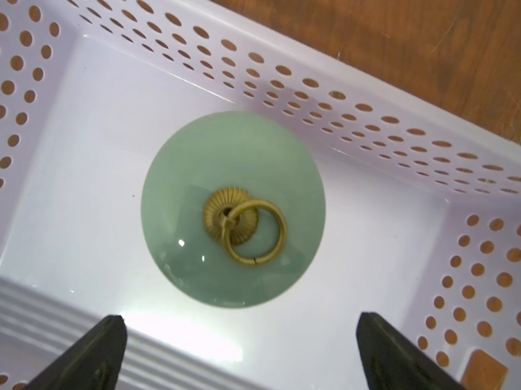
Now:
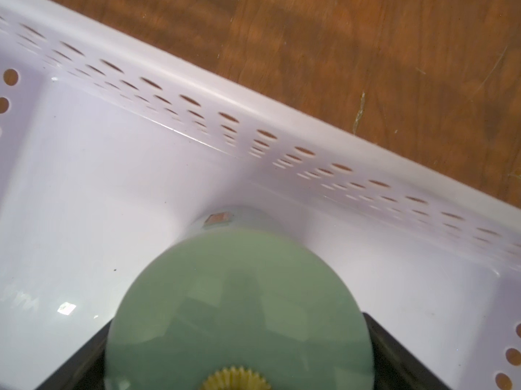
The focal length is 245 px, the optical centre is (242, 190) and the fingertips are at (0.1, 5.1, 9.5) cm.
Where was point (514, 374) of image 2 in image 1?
[455, 273]
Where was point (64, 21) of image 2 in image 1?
out of view
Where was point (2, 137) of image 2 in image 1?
[44, 79]
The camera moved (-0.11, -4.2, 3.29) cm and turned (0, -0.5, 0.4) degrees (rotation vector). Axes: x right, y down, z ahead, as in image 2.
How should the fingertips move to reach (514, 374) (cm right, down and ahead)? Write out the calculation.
In image 1: (455, 273)
Lens distortion: small
Corrected for the turn = (455, 273) rotated by (0, 0.5, -0.4) degrees = (459, 272)
Disparity in y = 272 - 374 = -102 px
Pixels from centre = 272 - 190 = 82 px
Depth = (focal length * move down - pixels from centre * move ahead) / disparity = (245 * (-4.2) - 82 * 3.29) / (-102) = (-1029 - 269.78) / (-102) = -1298.78 / (-102) = 12.7 cm
Right of the camera ~ 14.1 cm
Down from the camera ~ 8.9 cm
From the fingertips = (right, down, depth) - fingertips = (14.1, 8.9, 12.7) - (0.1, 5.1, 9.5) = (14.0, 3.8, 3.2) cm
If I closed now, would that point be between the fingertips? no
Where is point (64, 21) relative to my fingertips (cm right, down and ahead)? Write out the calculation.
In image 1: out of view, so can't triangulate
Estimated depth ~ 7.7 cm
Right of the camera ~ -5.6 cm
Down from the camera ~ -5.0 cm
From the fingertips = (right, down, depth) - fingertips = (-5.6, -5.0, 7.7) - (0.1, 5.1, 9.5) = (-5.7, -10.1, -1.8) cm
If I closed now, would that point be between the fingertips? no
